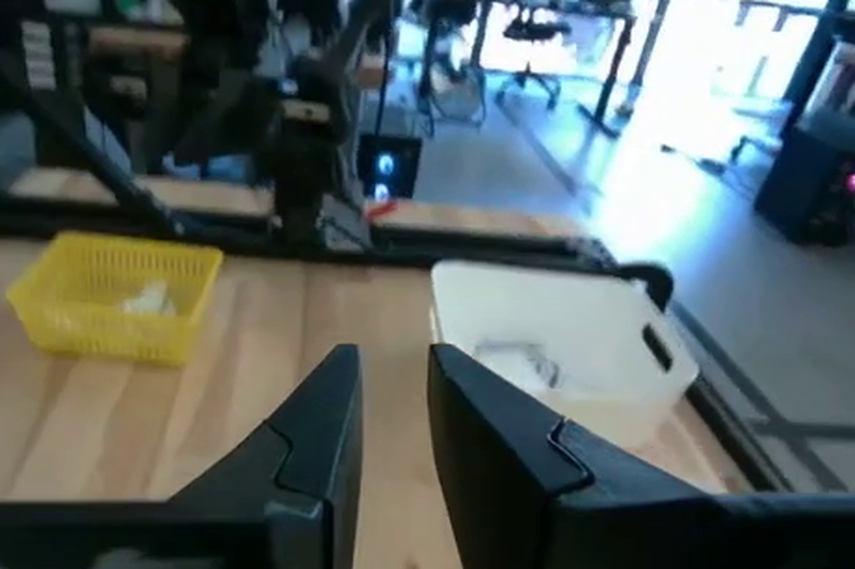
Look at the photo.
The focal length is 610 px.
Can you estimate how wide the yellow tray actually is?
approximately 161 millimetres
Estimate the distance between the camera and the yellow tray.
approximately 571 millimetres
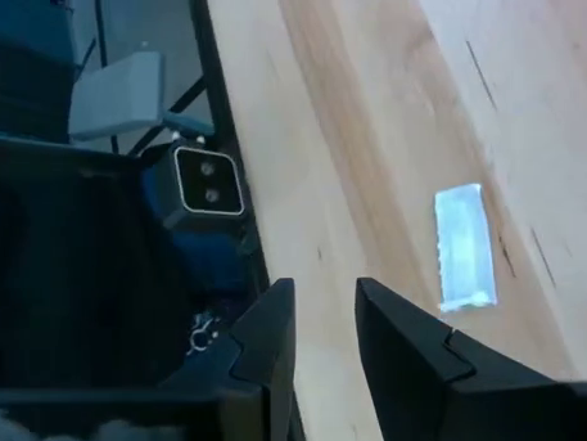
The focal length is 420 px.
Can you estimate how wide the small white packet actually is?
approximately 21 millimetres
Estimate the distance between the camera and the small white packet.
approximately 181 millimetres
